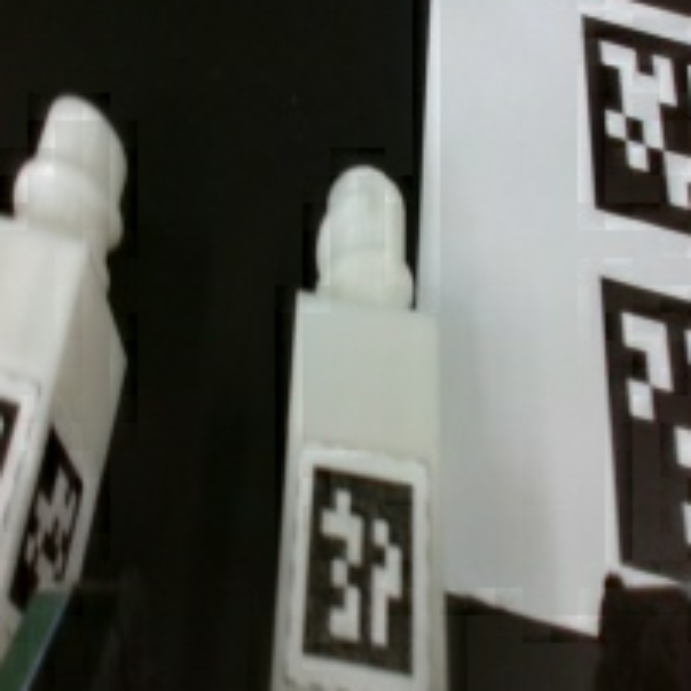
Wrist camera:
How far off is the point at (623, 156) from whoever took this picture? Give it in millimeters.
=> 176
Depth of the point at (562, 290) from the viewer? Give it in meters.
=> 0.159
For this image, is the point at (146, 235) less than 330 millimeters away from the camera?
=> Yes.
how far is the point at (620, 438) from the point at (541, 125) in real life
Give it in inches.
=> 2.5
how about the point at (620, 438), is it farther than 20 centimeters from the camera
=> No.
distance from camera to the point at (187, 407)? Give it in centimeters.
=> 14.0
